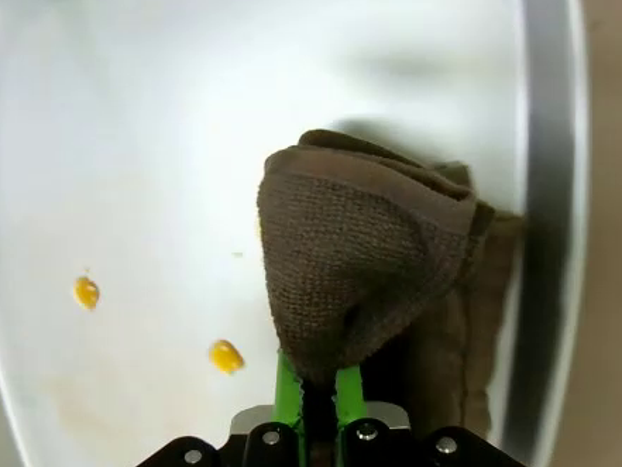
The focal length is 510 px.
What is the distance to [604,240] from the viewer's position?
185 mm

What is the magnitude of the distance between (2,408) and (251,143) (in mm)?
212

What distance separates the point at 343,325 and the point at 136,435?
0.576 ft

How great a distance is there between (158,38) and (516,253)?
16.4 cm

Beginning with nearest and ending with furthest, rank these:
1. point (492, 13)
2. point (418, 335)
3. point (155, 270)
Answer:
point (418, 335), point (492, 13), point (155, 270)

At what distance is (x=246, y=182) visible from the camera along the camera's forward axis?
0.659 feet

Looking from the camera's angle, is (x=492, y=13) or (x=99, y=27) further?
(x=99, y=27)

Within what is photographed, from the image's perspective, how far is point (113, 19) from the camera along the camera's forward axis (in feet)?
0.634

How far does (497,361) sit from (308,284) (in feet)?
0.385

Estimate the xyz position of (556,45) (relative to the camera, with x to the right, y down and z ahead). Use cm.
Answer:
(8.7, -6.5, 15.9)

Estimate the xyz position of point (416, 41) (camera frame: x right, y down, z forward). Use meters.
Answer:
(0.039, -0.070, 0.178)

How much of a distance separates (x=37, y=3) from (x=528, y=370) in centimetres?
26.5

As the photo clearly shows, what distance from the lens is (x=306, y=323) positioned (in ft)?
0.390

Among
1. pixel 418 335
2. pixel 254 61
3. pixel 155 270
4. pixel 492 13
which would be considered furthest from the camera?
pixel 155 270

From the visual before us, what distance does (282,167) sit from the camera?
125 mm

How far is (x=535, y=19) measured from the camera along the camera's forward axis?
16.3 centimetres

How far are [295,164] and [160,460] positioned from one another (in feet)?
0.243

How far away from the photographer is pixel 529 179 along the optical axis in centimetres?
18.0

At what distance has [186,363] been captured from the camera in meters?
0.225

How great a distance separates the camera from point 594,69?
0.171 m

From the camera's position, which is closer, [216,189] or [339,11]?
[339,11]

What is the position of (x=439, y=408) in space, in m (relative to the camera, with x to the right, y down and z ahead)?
(0.038, 0.051, 0.143)
